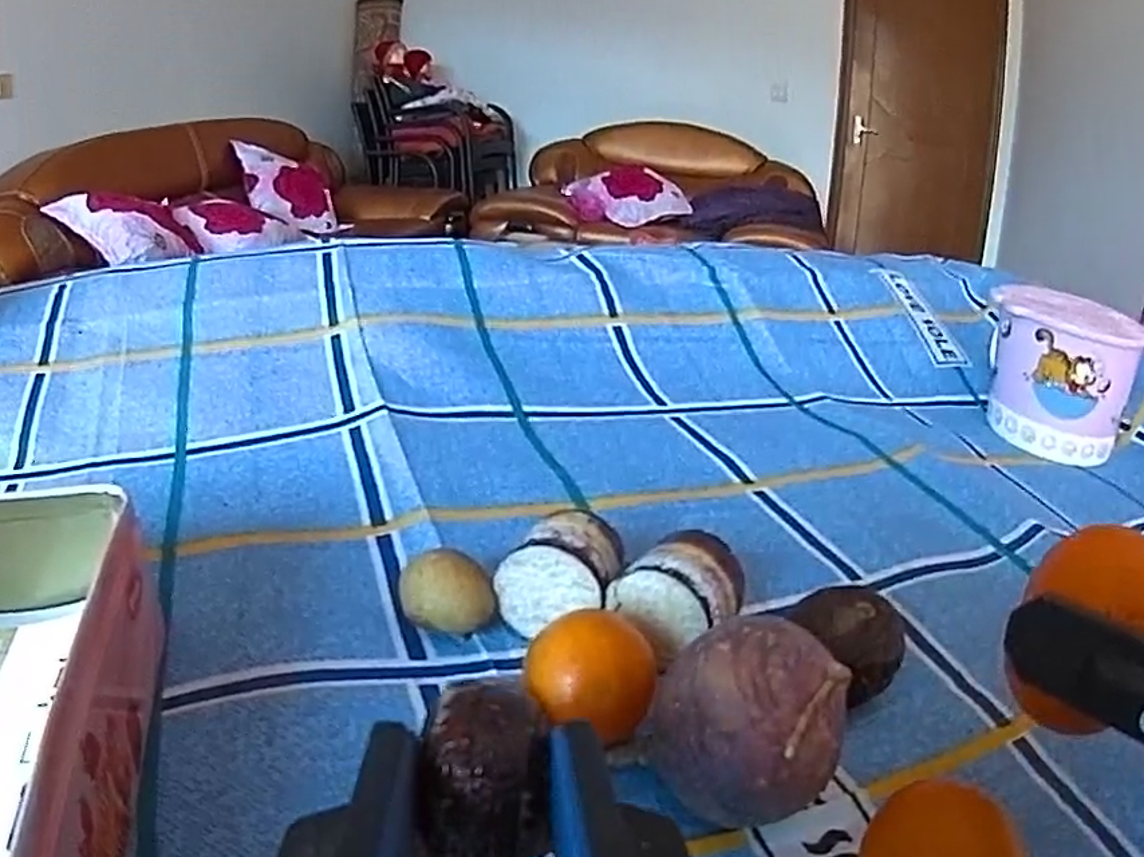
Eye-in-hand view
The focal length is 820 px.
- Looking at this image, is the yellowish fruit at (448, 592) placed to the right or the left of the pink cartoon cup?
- Left
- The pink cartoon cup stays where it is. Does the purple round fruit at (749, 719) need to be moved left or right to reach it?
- Right
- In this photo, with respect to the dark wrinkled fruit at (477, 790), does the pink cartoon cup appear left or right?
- Right
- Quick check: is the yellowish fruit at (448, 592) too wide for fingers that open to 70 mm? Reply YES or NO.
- NO
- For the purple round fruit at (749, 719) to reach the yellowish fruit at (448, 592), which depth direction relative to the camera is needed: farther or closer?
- Farther
